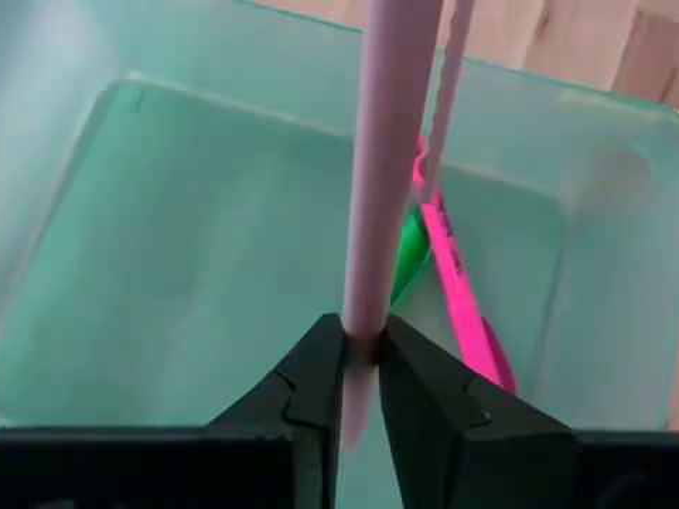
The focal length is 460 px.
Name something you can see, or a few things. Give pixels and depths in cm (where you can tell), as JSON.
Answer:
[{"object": "pale pink-white pen", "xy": [382, 156], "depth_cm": 7.5}, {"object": "green pen", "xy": [408, 255]}, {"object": "magenta pen", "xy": [464, 303], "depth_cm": 19.6}]

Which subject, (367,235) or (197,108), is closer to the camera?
(367,235)

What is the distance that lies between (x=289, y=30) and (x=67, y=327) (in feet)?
0.572

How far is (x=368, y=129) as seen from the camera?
0.241 ft

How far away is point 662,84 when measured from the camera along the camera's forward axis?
223mm

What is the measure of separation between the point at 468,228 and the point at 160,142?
0.490 ft

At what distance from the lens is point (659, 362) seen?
0.647ft

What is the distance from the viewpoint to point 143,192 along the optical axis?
210 millimetres

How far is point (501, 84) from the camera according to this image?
0.726 feet

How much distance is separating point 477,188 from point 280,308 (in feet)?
0.343

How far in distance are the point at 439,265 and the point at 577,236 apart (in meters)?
0.064

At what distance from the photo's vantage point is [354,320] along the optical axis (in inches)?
3.78

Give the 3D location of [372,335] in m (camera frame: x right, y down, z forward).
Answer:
(0.007, 0.017, 0.098)

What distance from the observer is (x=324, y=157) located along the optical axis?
8.44 inches

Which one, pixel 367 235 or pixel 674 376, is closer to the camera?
pixel 367 235

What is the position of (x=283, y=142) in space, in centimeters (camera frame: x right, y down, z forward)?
(-2.7, -5.3, 21.6)

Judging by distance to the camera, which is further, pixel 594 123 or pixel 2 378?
pixel 594 123

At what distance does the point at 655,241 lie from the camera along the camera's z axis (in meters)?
0.207
